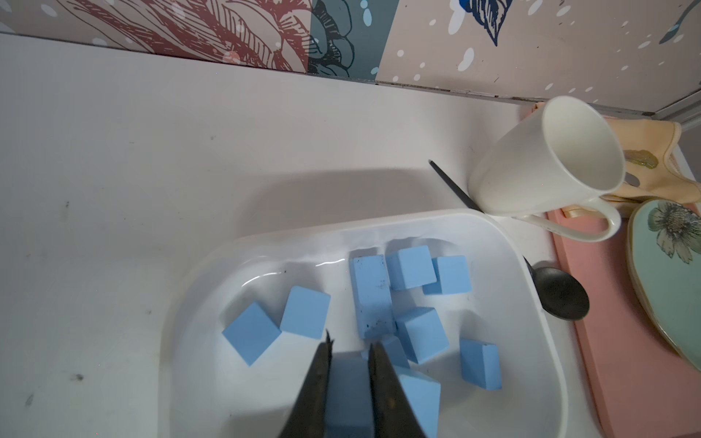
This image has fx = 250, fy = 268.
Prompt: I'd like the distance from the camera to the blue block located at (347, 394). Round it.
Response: ~3 inches

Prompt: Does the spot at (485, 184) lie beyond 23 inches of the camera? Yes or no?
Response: No

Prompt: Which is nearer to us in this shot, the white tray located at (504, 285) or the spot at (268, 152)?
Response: The white tray located at (504, 285)

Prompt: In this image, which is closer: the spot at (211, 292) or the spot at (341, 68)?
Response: The spot at (211, 292)

